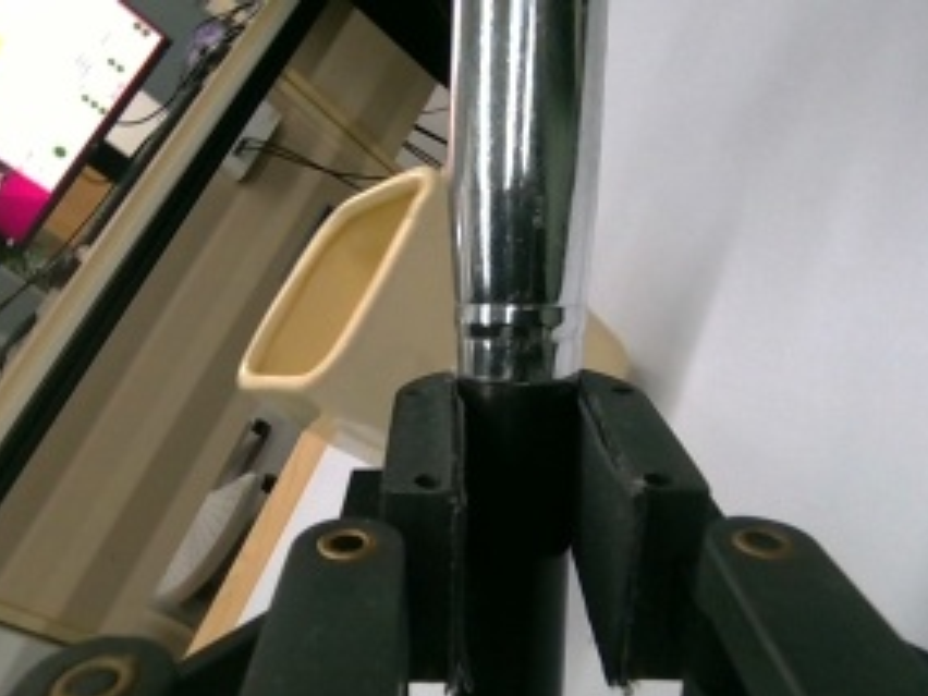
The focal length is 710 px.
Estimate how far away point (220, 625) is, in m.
0.453
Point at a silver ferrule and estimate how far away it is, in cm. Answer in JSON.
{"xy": [530, 40], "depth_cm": 8.5}
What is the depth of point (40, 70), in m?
1.514
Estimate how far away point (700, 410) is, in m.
0.234
